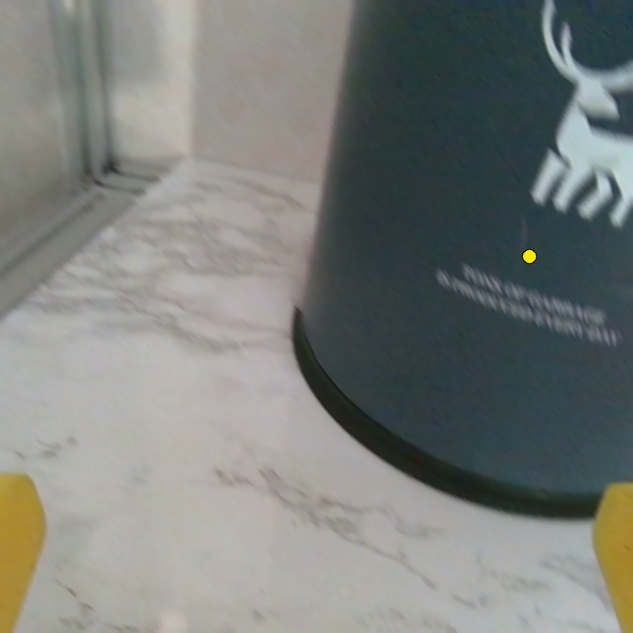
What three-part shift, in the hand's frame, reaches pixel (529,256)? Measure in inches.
Right 2.7 inches, up 0.3 inches and forward 4.0 inches.

